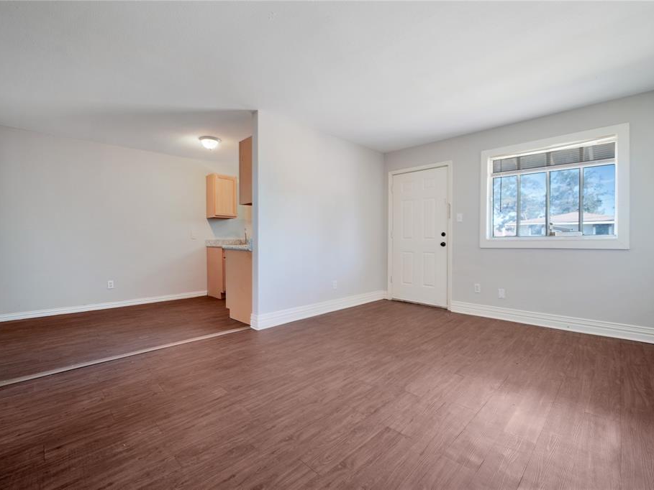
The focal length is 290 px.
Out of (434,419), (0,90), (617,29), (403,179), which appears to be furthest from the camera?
(403,179)

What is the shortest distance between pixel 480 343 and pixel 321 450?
221 centimetres

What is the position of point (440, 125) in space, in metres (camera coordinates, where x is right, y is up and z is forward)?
(1.47, 1.56, 3.87)

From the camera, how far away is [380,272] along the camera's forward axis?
5.15 m

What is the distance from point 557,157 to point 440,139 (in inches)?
57.0

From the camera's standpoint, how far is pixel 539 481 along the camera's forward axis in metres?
1.29

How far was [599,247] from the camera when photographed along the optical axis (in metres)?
3.27

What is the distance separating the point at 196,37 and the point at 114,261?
151 inches

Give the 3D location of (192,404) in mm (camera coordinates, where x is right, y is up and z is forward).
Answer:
(-856, -1012, 1850)

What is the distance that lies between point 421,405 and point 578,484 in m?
0.76

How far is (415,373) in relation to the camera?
231 centimetres

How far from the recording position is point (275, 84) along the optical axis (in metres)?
2.79

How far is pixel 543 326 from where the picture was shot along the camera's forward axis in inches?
141

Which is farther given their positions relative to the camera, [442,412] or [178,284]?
[178,284]

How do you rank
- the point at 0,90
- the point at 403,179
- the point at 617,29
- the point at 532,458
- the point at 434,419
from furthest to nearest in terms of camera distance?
the point at 403,179 → the point at 0,90 → the point at 617,29 → the point at 434,419 → the point at 532,458

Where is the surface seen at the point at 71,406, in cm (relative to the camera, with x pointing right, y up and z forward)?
(-161, -102, 181)

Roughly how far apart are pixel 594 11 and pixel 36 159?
6.04m

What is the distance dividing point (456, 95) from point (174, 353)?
3737 millimetres

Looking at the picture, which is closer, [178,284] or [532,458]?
[532,458]

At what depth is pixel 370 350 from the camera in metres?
2.76

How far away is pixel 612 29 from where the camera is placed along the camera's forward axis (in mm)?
2131

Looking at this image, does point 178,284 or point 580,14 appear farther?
point 178,284

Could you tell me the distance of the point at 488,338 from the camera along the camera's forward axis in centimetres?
314
